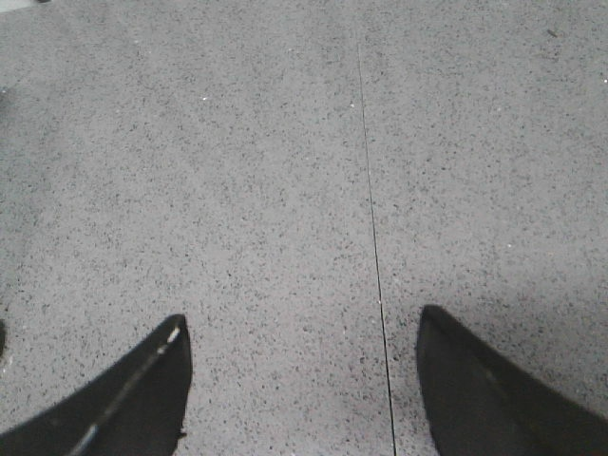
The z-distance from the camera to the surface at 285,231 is thirty-nine centimetres.
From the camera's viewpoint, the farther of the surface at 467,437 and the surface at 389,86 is the surface at 389,86.
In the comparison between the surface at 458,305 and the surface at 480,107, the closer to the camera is the surface at 458,305.
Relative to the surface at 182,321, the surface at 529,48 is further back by thirty centimetres.
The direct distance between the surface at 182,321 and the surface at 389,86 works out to thirty-seven centimetres.
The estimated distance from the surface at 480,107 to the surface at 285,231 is twenty centimetres.
